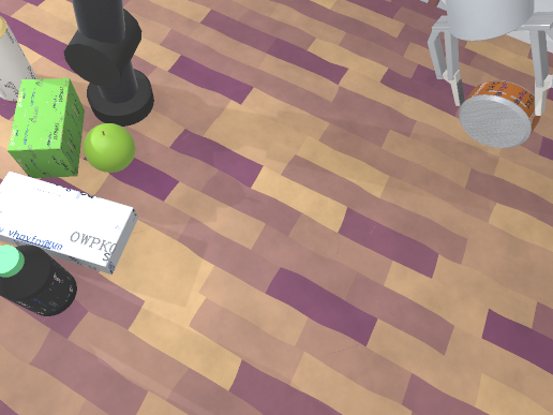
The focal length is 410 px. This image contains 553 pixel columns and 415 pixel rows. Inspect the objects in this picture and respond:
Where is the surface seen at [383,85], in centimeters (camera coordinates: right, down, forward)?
(19.1, -21.9, 74.6)

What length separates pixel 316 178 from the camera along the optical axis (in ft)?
2.117

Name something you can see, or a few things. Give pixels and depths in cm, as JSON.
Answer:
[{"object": "box", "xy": [58, 221], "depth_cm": 52.8}]

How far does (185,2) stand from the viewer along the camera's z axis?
0.783m

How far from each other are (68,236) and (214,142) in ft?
0.847

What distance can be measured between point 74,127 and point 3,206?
14.8 centimetres

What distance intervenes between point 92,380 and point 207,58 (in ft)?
1.768

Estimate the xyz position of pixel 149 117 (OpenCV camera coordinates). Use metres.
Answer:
(-0.207, -0.147, 0.659)

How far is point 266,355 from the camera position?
1.721 ft

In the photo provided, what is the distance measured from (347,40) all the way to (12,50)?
0.567 metres

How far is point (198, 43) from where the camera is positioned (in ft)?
2.429

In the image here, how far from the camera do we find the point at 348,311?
0.562m

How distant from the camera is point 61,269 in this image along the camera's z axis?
19.08 inches

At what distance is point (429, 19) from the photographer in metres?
0.836

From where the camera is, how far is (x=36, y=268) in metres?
0.431
